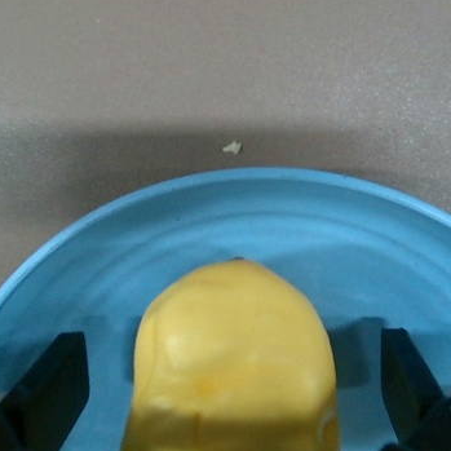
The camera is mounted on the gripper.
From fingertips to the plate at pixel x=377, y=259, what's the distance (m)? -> 0.055 m
